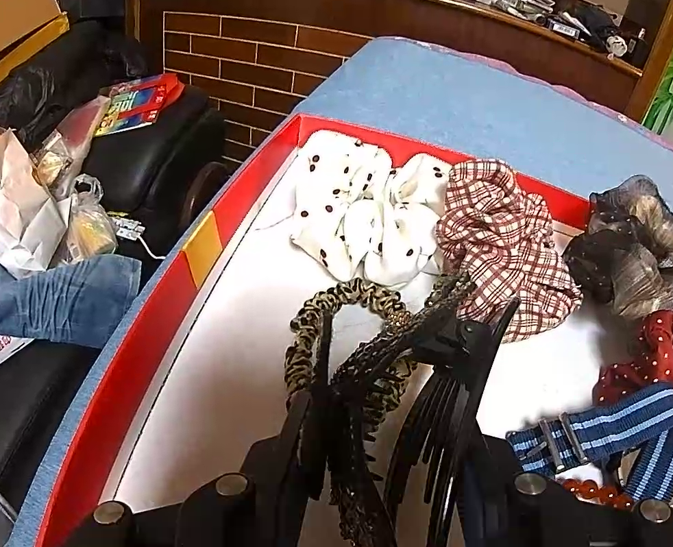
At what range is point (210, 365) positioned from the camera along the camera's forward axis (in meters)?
0.145

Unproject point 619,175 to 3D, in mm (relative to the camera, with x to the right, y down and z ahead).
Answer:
(294, -109, 362)

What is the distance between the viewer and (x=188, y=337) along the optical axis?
5.98 inches

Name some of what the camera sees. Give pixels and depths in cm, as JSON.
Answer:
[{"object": "black comb clip", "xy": [443, 418], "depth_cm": 10.3}, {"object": "red-rimmed white tray", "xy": [161, 358], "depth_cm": 13.6}, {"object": "glittery dark clip", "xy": [366, 494], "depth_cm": 9.8}, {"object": "blue striped watch", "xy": [613, 430], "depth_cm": 12.4}]

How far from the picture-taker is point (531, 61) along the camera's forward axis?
0.671m

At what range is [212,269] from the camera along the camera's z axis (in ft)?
0.558

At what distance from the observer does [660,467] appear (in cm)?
11.0

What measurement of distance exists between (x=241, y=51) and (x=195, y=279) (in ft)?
2.789

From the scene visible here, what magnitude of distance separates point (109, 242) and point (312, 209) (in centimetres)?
61.4

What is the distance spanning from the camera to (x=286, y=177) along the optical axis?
0.744ft

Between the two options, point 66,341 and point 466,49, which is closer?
point 66,341

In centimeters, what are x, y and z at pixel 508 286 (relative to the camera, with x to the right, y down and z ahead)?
(6.1, 0.4, 14.1)

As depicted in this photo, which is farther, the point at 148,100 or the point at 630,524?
the point at 148,100

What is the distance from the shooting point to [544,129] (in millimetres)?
403

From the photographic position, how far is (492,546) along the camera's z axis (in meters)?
0.062

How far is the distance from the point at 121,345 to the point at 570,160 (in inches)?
15.88

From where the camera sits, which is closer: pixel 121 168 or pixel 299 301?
pixel 299 301

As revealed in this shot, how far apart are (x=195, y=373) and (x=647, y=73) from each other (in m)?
0.936
